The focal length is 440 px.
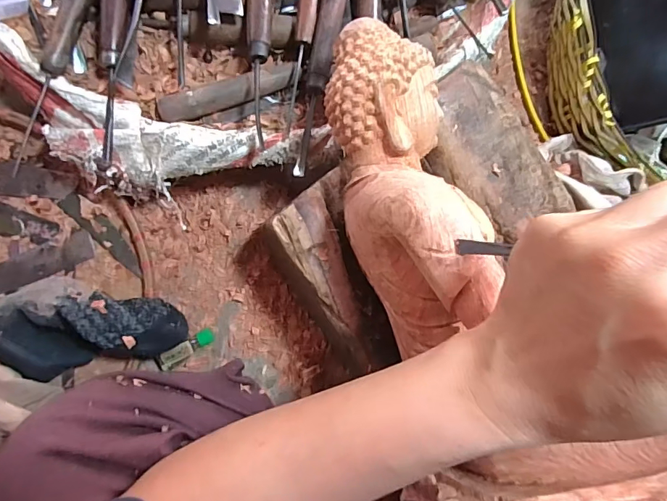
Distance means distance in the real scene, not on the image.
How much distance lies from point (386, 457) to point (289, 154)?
220mm

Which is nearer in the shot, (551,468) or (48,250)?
(551,468)

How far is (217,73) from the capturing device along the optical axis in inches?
13.14

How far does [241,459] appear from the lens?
0.219 m

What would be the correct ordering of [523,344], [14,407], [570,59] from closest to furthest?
[523,344], [14,407], [570,59]

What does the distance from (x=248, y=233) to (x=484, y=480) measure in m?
0.252

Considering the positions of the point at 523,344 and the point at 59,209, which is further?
the point at 59,209

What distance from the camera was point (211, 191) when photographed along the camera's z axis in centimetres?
38.1

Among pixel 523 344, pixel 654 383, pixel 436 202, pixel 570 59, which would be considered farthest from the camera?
pixel 570 59

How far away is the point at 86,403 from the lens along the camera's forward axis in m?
0.297

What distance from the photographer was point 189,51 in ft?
1.085

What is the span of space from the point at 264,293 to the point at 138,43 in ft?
0.734

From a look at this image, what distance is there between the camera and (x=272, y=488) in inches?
8.28

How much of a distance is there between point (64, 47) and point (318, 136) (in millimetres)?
186

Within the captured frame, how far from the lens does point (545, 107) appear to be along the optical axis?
443 mm

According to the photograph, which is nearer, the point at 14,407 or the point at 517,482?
the point at 517,482

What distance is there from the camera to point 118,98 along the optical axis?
0.309 meters

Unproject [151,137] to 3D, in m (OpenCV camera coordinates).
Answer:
(-0.131, -0.082, 0.306)

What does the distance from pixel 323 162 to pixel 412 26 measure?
141mm

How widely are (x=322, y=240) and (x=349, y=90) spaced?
0.099 meters

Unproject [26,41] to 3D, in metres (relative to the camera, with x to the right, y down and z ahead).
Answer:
(-0.224, -0.152, 0.301)

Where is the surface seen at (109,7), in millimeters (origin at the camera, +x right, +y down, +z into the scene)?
(-155, -168, 288)

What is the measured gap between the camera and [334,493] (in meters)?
0.207
